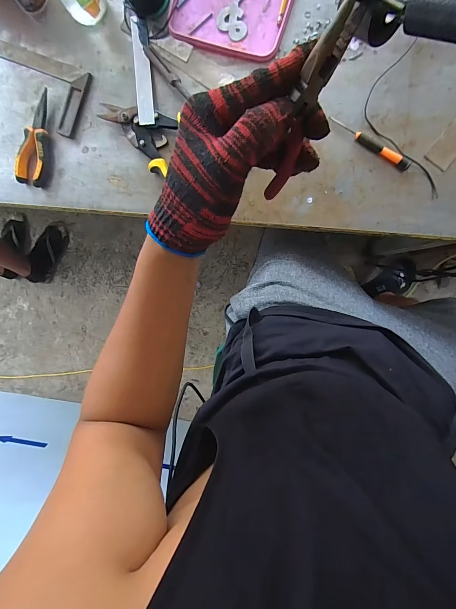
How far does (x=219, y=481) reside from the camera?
0.731 feet

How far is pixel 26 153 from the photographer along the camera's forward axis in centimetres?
53.8

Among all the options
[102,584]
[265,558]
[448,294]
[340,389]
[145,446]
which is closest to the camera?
[102,584]

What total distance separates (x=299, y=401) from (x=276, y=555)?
0.163 metres

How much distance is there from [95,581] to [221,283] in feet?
3.841

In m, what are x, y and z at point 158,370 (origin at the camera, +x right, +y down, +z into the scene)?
(-0.068, 0.063, 0.301)

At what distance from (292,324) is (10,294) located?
4.689 ft

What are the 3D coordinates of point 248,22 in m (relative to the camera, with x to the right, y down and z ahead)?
(0.032, -0.448, 0.495)

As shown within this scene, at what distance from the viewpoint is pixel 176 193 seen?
0.223m

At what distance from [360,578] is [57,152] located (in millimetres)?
680

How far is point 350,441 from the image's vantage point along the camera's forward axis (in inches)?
11.35

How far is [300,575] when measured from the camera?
17.0 centimetres

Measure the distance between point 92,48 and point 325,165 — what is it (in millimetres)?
445

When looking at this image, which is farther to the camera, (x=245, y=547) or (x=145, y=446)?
(x=145, y=446)

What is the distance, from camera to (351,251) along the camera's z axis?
1181 millimetres

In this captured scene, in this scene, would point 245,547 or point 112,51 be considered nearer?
point 245,547

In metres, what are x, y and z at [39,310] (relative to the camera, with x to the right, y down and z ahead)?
(-0.846, 0.027, 1.394)

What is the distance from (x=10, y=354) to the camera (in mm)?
1447

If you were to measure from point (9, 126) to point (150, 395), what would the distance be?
22.85 inches

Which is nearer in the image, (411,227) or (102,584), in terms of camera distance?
(102,584)

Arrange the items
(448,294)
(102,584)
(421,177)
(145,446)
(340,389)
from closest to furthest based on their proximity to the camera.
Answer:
(102,584)
(145,446)
(340,389)
(421,177)
(448,294)

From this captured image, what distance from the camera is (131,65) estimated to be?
0.529 meters

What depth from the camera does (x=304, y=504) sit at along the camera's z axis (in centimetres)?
21.7
